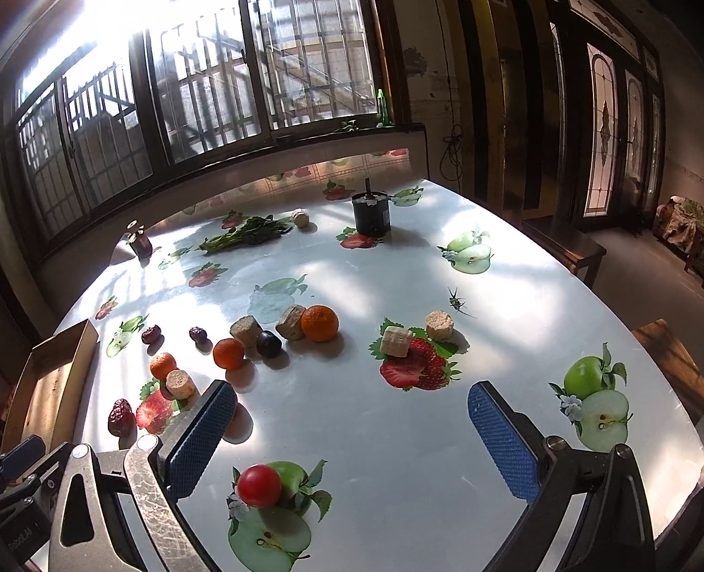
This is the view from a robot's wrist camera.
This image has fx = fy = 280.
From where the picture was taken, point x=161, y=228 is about 666 millimeters away.
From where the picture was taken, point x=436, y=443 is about 168 millimeters away.
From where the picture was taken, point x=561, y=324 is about 218 millimeters away.
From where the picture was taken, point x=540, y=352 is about 208 millimeters away.
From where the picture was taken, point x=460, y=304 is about 284 millimeters away.
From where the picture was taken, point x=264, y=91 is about 1095 millimeters away.
